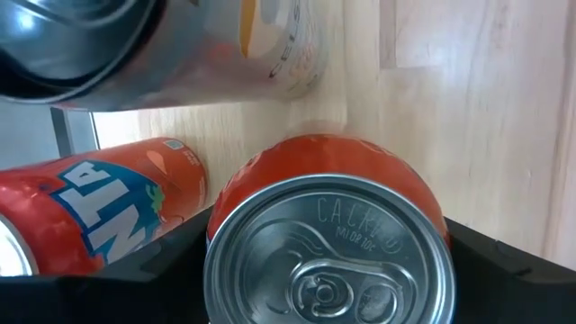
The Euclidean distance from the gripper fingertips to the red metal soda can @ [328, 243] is 37 mm.
